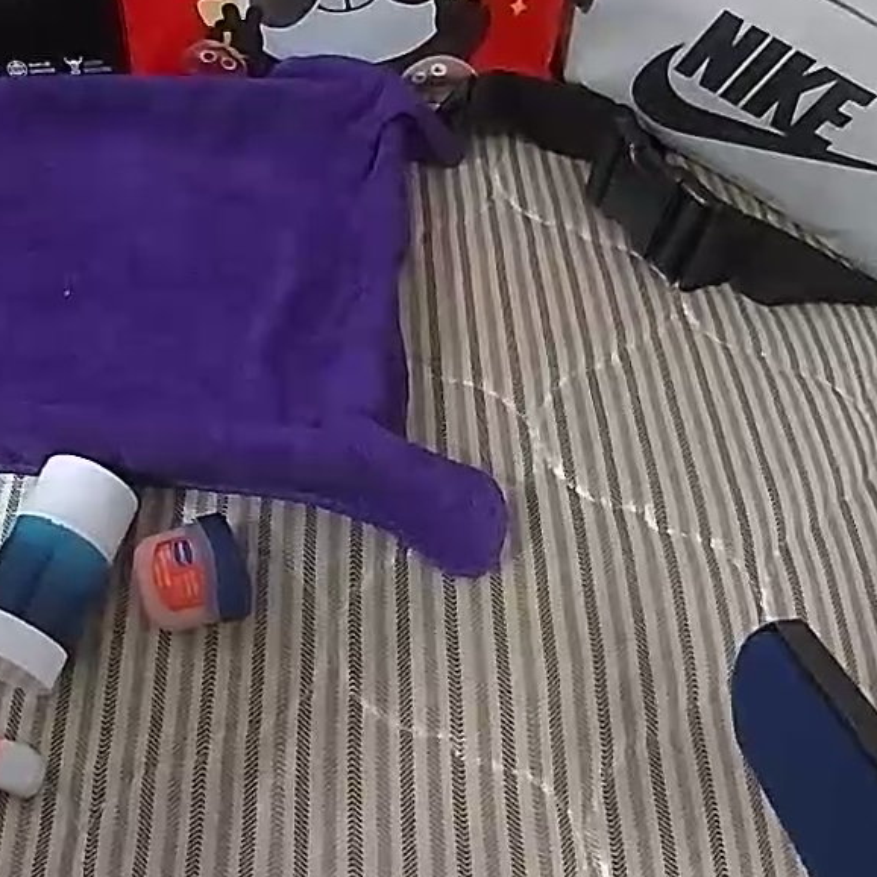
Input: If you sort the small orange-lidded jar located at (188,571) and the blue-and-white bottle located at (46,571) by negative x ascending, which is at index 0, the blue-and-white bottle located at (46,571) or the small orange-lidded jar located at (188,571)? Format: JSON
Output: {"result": "the small orange-lidded jar"}
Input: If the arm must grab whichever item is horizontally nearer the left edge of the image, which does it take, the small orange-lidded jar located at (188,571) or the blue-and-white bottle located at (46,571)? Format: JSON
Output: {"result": "the blue-and-white bottle"}
